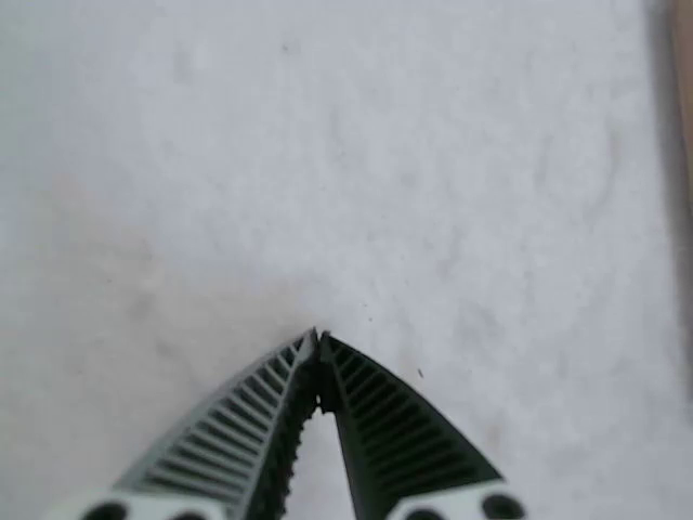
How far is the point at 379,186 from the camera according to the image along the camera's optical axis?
13.3 cm

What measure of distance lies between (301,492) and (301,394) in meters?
0.05

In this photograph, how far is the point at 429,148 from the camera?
13.3 cm

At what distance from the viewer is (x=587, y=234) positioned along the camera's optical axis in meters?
0.13

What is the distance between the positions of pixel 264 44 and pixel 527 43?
71 millimetres

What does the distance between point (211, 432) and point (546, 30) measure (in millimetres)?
128

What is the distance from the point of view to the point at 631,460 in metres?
0.13

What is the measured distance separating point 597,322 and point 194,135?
12.0 cm

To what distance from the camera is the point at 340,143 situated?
133 millimetres

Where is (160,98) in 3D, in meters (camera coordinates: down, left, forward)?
(-0.044, 0.051, 0.135)

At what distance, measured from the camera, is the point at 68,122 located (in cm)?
13.6

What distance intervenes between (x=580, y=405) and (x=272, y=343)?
0.09 m

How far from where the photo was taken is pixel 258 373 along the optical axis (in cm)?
10.7

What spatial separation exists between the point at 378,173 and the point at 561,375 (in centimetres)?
7.4

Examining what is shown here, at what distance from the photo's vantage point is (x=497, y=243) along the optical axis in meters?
0.13

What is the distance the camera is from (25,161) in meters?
0.14

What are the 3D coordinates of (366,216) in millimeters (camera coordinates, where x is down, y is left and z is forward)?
(-12, -6, 134)

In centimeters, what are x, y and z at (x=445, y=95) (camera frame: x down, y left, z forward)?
(-4.4, -2.7, 13.2)
